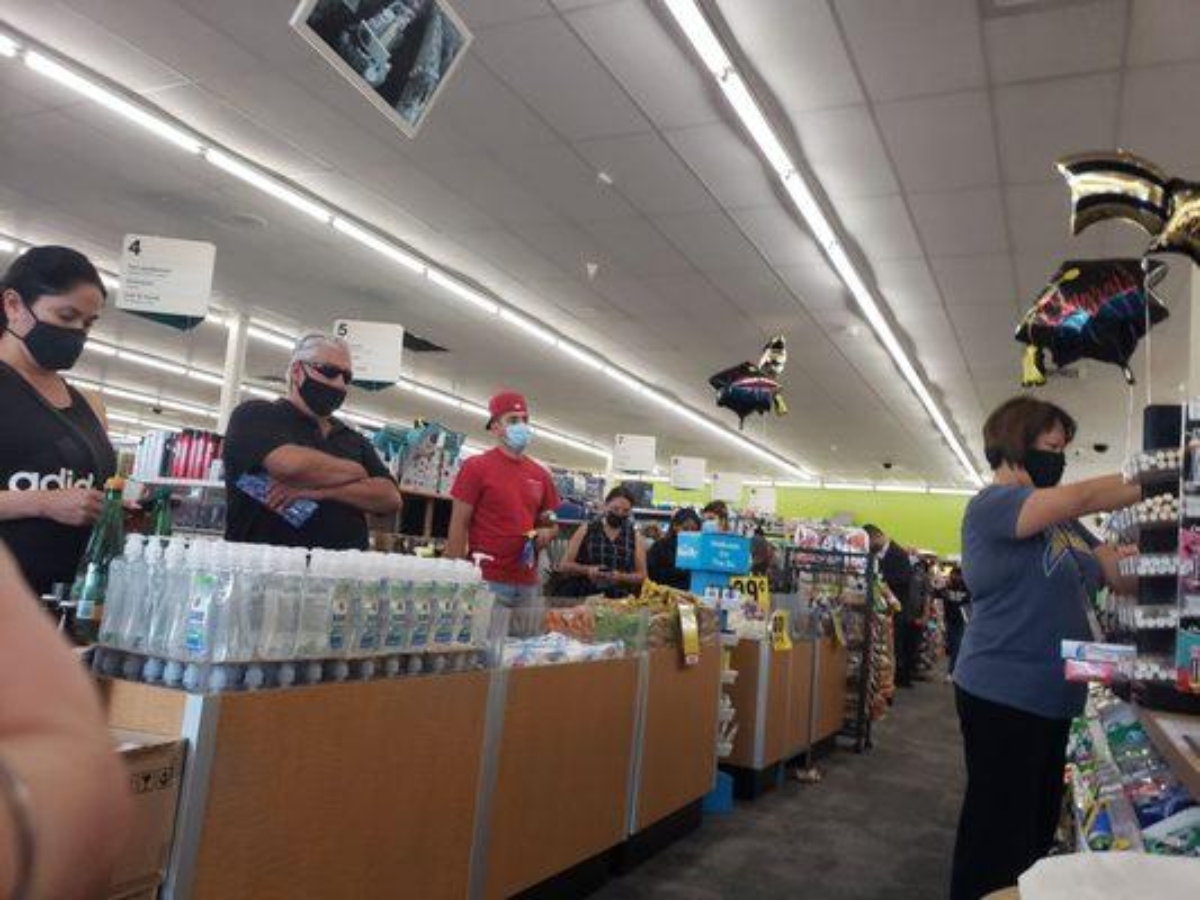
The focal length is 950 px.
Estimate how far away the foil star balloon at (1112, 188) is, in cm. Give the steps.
Opposite edges: (1062, 177), (1169, 177)
Physical size ≈ 29.7 cm
Size in the image = 1169 − 1062 = 107 px
Depth = focal length × physical size / size in the image = 950 × 29.7 / 107 = 263.7 cm
